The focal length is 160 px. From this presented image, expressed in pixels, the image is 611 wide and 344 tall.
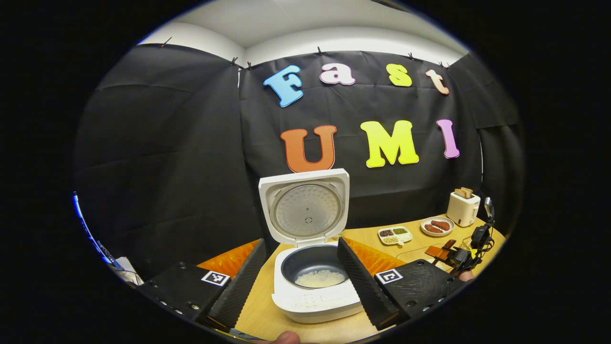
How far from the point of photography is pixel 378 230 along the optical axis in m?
0.641

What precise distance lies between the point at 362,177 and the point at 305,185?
503mm

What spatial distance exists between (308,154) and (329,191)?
477 mm

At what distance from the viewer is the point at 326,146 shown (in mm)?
802

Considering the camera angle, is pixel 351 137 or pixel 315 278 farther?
pixel 351 137

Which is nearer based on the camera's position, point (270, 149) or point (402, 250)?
point (402, 250)

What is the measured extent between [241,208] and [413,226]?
91.9 centimetres

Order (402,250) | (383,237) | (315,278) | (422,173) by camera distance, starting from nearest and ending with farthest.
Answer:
(315,278), (402,250), (383,237), (422,173)

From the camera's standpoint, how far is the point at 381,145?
73.4cm

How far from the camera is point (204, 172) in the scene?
62.6 cm

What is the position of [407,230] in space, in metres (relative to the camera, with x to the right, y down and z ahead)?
(0.479, 0.303, 0.539)

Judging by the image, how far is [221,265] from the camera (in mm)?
80

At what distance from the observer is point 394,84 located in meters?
0.681

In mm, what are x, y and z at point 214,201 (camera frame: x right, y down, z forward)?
(-452, 162, 656)

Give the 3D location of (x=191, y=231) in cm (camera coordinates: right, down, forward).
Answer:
(-53.1, 31.3, 52.2)

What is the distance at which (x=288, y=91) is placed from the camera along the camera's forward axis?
820mm

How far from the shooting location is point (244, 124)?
2.754 feet

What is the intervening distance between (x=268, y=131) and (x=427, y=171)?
38.92 inches

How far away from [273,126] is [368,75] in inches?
28.12

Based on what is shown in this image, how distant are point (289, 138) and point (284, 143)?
0.039 m

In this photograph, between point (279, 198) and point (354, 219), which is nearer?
point (279, 198)

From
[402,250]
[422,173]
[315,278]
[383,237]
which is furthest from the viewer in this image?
[422,173]

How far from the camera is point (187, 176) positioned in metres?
0.550
